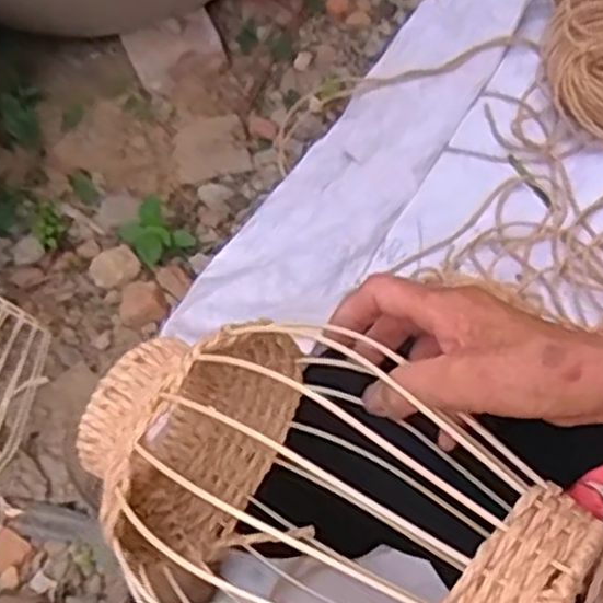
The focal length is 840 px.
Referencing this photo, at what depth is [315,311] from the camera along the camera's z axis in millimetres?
1027

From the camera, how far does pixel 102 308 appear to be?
3.539 feet

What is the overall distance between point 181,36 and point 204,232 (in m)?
0.27

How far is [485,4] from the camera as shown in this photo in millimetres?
1211

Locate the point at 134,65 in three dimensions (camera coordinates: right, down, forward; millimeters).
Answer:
(-216, -308, 1209)

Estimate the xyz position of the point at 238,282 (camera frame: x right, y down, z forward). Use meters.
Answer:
(-0.069, -0.018, 0.980)

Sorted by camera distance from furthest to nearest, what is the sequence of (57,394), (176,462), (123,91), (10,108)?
(123,91) > (10,108) > (57,394) > (176,462)

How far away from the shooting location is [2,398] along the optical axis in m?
1.04

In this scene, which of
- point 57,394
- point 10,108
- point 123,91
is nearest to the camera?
point 57,394

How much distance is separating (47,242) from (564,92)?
69.1 centimetres

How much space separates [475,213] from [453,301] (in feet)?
2.29

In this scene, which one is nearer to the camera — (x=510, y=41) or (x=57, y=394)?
(x=57, y=394)

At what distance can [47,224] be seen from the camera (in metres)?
1.16

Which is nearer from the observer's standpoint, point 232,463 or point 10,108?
point 232,463

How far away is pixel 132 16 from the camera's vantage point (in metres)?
1.22

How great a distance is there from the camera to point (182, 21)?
4.029ft

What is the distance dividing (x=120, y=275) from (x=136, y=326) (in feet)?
0.26

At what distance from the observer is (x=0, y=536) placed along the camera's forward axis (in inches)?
37.49

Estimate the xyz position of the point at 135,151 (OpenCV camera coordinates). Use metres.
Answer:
(-0.217, -0.195, 1.199)

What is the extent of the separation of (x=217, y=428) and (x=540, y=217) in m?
0.71

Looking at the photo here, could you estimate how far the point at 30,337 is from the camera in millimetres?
1064

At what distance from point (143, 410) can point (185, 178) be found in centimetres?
79.7

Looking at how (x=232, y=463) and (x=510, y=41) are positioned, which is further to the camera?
(x=510, y=41)
